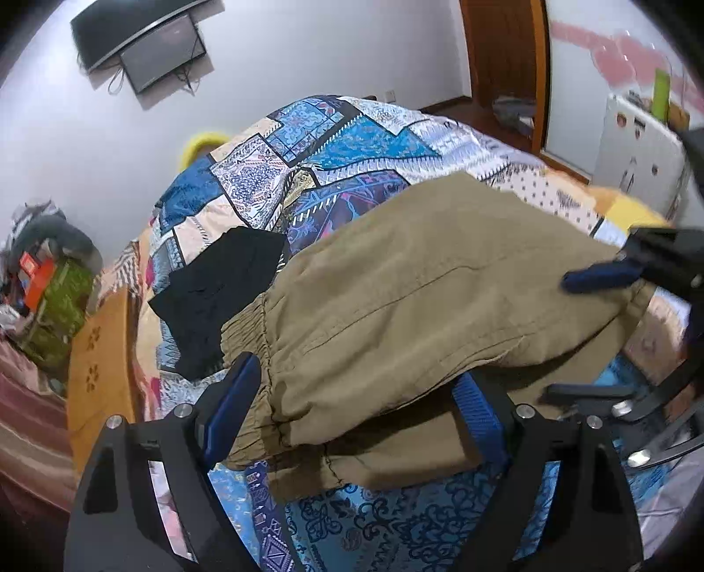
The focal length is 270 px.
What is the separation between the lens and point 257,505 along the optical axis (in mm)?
149

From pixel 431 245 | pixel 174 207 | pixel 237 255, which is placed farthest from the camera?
pixel 174 207

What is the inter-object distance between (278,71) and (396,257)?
155.0 cm

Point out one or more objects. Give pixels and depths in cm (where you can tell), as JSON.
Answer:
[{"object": "bed", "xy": [335, 145]}, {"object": "khaki pants", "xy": [418, 282], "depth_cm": 14.9}]

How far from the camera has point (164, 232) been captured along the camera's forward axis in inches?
21.54

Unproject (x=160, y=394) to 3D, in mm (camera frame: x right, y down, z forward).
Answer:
(-282, 162, 298)

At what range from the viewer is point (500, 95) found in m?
1.56

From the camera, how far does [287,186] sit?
1.574 ft

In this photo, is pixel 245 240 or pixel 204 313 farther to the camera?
pixel 245 240

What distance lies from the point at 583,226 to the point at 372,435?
1.300 feet

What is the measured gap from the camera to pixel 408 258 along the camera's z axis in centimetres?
16.3

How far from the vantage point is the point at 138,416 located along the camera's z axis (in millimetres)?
339

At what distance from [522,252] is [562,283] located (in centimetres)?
3.6

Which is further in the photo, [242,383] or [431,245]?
[431,245]

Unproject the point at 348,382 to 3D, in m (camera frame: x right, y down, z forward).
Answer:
(-0.002, 0.044, 0.117)

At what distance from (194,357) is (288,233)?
0.721 feet

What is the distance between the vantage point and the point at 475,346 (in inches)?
4.24

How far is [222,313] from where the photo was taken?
0.38 meters
